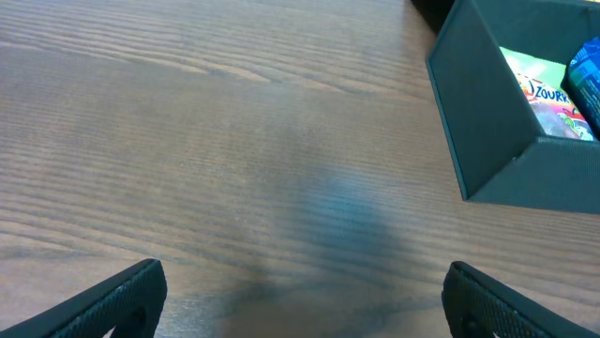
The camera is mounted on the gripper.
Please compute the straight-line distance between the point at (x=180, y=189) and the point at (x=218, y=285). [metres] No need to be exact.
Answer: About 0.08 m apart.
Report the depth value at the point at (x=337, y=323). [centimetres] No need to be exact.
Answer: About 18 cm from the camera.
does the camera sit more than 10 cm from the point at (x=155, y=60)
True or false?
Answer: true
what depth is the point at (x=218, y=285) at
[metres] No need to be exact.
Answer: That's 0.19 m.
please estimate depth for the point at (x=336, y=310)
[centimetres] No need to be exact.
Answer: 19 cm.
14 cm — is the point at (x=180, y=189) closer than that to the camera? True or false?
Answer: false
